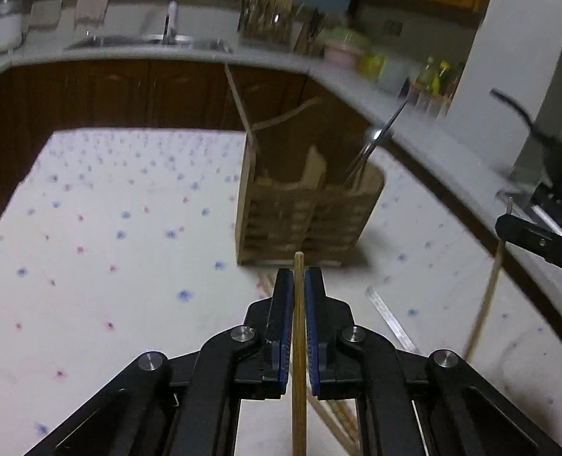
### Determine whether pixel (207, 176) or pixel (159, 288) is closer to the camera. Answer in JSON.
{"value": "pixel (159, 288)"}

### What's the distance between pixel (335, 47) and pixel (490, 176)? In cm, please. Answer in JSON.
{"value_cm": 125}

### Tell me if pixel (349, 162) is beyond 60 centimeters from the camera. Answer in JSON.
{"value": false}

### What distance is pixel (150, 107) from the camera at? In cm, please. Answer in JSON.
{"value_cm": 116}

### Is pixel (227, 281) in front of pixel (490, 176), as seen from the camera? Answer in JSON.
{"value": true}

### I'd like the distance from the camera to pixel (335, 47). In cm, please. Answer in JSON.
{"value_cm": 148}

